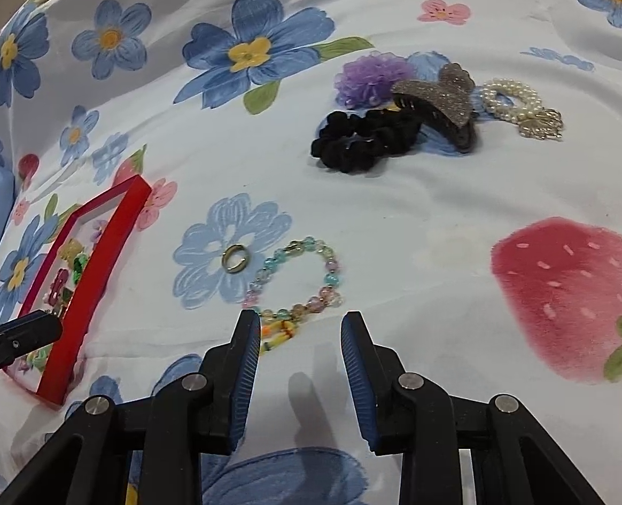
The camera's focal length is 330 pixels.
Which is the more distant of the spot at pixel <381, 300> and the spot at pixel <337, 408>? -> the spot at pixel <381, 300>
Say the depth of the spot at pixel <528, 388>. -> ~11.9 cm
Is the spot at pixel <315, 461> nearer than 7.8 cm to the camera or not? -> no
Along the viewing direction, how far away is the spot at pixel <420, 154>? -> ~22.3 cm
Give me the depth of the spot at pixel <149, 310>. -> ~25.2 cm
